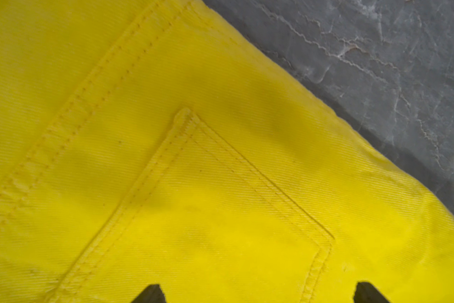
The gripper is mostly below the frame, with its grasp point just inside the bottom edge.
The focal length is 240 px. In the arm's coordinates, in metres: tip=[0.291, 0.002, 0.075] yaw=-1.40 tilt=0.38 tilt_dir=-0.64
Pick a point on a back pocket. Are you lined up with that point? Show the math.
Back pocket: at (205, 234)
Where the gripper would land: (229, 238)
Error right in the image ~ -0.014 m
Error up in the image ~ 0.003 m
Image right, in the arm's axes = (cos(yaw), sin(yaw)) = (cos(-1.40), sin(-1.40)) = (0.170, -0.985)
Image up, in the arm's axes = (-sin(yaw), cos(yaw)) = (0.985, 0.170)
Move = error right * image right + error up * image up = -0.014 * (0.170, -0.985) + 0.003 * (0.985, 0.170) = (0.001, 0.014) m
Goal = tip + move = (0.291, 0.002) + (0.001, 0.014) = (0.292, 0.016) m
Length of the move = sqrt(0.001**2 + 0.014**2) = 0.014 m
Lined up (within 0.02 m)? 0.014 < 0.02, so yes
